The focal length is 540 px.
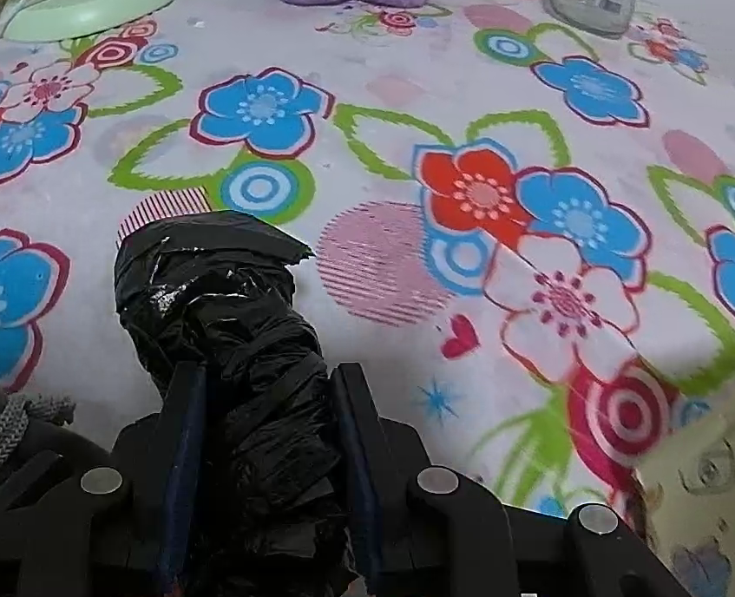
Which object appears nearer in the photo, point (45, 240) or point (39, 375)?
point (39, 375)

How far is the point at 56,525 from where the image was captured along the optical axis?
0.061m

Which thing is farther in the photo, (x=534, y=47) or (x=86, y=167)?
(x=534, y=47)

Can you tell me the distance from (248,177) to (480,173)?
0.364ft

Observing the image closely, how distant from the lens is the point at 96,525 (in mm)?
65

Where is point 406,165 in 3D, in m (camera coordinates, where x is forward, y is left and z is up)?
(0.250, -0.020, 0.063)

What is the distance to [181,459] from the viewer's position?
83 mm

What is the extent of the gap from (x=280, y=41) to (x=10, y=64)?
202mm

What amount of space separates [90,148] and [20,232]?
2.54 inches

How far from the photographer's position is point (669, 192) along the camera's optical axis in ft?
0.851

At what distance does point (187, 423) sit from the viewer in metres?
0.093

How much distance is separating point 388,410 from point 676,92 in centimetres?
33.6

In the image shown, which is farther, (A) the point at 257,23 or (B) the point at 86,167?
(A) the point at 257,23

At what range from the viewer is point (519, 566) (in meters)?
0.070

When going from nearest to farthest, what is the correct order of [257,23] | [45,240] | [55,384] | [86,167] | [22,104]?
1. [55,384]
2. [45,240]
3. [86,167]
4. [22,104]
5. [257,23]

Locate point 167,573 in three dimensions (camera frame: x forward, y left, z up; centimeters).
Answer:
(6.4, 2.6, -3.9)

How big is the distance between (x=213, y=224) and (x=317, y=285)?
0.072 m

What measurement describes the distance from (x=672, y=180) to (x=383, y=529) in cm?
27.5

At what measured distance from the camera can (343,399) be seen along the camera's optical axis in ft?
0.357

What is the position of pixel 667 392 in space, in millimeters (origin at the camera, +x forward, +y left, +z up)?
(186, -120, -39)

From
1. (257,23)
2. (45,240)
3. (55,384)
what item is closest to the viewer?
(55,384)

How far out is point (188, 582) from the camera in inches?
3.55

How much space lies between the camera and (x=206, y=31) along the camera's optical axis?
1.072 ft
